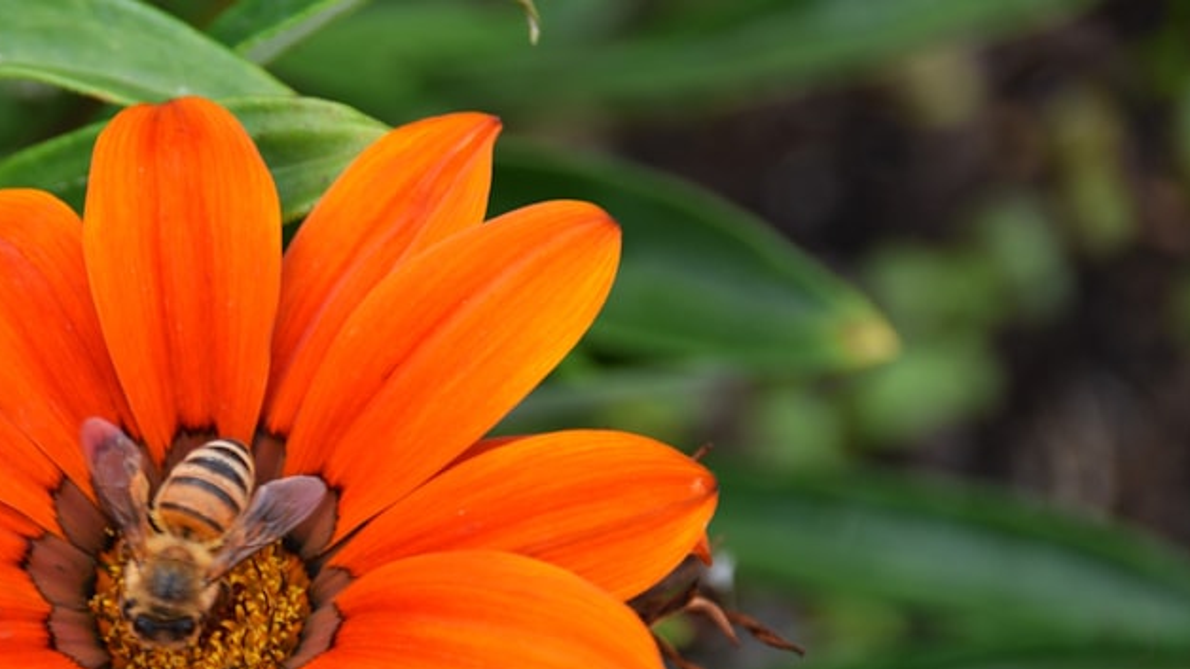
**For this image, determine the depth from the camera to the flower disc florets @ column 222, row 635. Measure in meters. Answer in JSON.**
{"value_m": 0.203}

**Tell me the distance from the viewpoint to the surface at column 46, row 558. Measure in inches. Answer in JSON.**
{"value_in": 7.8}

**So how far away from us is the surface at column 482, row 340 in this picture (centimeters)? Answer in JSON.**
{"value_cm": 18.6}

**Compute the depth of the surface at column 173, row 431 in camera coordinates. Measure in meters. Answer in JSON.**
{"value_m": 0.198}

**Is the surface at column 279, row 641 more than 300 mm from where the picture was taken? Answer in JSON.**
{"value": false}

